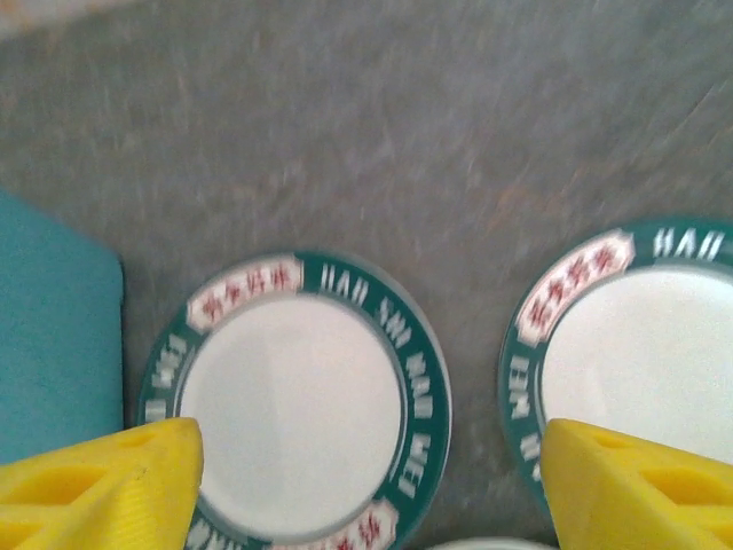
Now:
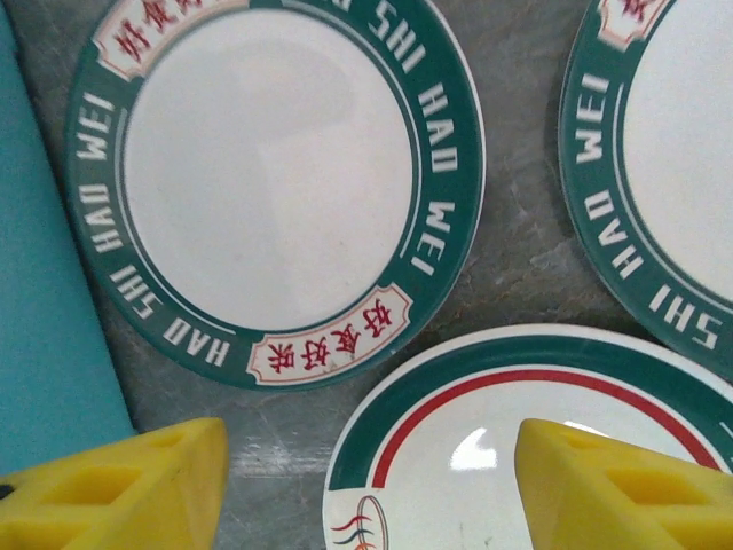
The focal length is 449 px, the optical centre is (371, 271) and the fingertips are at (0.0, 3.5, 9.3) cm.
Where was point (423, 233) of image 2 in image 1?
[407, 460]
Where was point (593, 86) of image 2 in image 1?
[519, 364]
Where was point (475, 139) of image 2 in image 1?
[444, 394]
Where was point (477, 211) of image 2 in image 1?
[446, 446]
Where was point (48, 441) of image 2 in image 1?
out of view
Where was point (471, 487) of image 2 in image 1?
out of view
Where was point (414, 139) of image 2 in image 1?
[402, 391]
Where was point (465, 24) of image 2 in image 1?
[437, 318]
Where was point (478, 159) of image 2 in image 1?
[446, 409]
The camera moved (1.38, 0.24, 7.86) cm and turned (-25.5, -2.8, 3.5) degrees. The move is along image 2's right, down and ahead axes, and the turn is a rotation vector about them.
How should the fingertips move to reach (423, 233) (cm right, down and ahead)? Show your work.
Match in image 1: (407, 460)
Lens distortion: small, but the parallax is too slight for a reliable depth
Depth by eye ≈ 17.3 cm
Right of the camera = (x − centre x) × depth / focal length = (423 − 371) × 17.3 / 449 = 2.0 cm
Down from the camera = (y − centre y) × depth / focal length = (233 − 271) × 17.3 / 449 = -1.5 cm
Offset = (right, down, depth) − fingertips = (2.0, -1.5, 17.3) − (0.0, 3.5, 9.3) = (2.0, -5.0, 8.0) cm
Would the fingertips close on that exact spot? no
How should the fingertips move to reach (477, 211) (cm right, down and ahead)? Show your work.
Match in image 1: (446, 446)
Lens distortion: small, but the parallax is too slight for a reliable depth
Depth by eye ≈ 16.0 cm
Right of the camera = (x − centre x) × depth / focal length = (477 − 371) × 16.0 / 449 = 3.8 cm
Down from the camera = (y − centre y) × depth / focal length = (211 − 271) × 16.0 / 449 = -2.1 cm
Offset = (right, down, depth) − fingertips = (3.8, -2.1, 16.0) − (0.0, 3.5, 9.3) = (3.8, -5.6, 6.7) cm
Would the fingertips close on that exact spot? no
